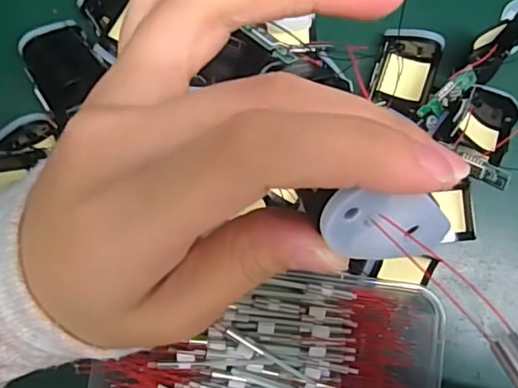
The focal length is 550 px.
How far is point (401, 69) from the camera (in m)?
0.33
